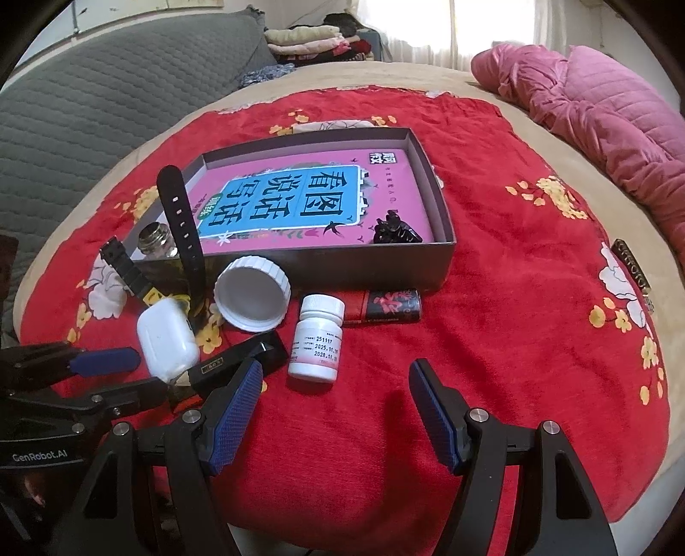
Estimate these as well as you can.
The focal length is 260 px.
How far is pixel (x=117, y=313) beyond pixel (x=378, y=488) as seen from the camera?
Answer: 8.9cm
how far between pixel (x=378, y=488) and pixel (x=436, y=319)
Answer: 10.8cm
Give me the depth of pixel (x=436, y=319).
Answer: 16.3cm
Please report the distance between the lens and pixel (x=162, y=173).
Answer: 10.7cm
